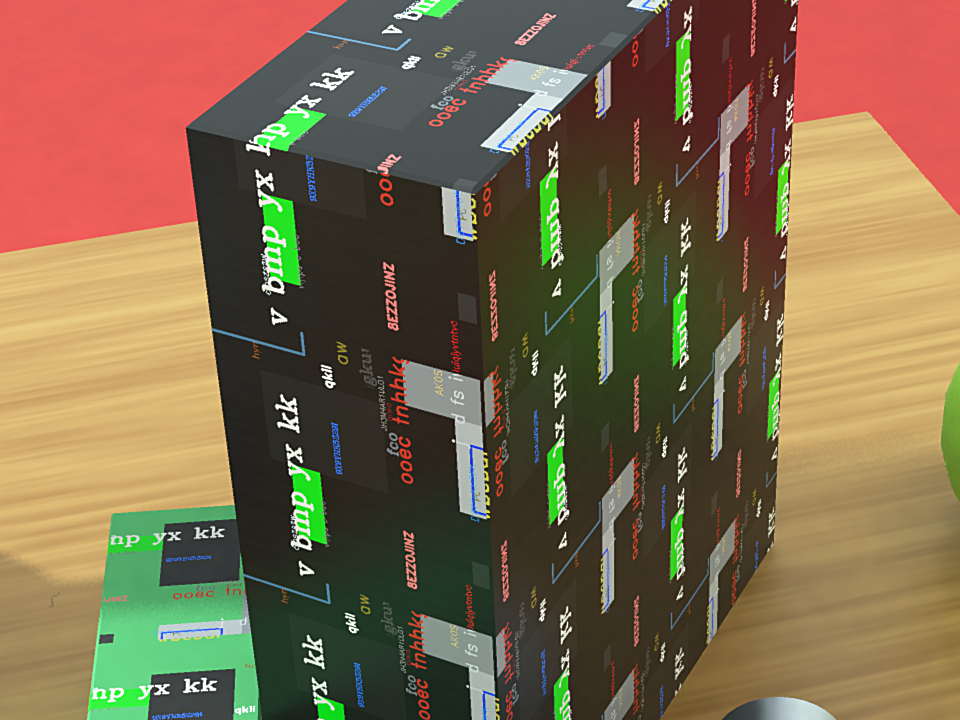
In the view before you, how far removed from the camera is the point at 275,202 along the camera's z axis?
423 millimetres

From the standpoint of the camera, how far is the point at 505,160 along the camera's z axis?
0.408 m

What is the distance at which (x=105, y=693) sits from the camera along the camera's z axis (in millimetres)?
521

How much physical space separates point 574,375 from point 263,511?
72 millimetres

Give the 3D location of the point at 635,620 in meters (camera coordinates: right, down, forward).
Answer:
(0.038, 0.063, 0.536)

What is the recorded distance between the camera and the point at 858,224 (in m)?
0.772

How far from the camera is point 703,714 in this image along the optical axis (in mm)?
575

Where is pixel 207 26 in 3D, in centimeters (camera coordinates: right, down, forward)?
(-31.1, -38.1, 253.6)

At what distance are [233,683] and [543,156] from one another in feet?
0.551

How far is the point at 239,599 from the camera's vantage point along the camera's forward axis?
1.795 feet

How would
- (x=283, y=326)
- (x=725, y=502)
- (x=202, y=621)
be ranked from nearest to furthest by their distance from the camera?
(x=283, y=326) < (x=202, y=621) < (x=725, y=502)

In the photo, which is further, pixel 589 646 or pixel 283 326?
pixel 589 646

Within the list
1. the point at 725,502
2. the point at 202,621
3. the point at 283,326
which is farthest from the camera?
the point at 725,502

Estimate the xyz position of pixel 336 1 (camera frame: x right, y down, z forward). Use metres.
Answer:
(-0.166, -0.416, 2.577)

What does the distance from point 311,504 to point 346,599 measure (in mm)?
24

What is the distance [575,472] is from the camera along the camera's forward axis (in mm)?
476

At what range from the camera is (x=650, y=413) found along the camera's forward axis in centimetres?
51.0

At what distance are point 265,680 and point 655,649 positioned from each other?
0.107 metres

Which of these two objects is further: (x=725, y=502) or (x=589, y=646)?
(x=725, y=502)

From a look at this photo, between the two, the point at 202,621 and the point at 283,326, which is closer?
the point at 283,326

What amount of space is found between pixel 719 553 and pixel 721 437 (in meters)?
0.039

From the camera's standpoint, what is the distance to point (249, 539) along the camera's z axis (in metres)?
0.479

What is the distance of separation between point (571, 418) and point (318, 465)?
0.054 metres
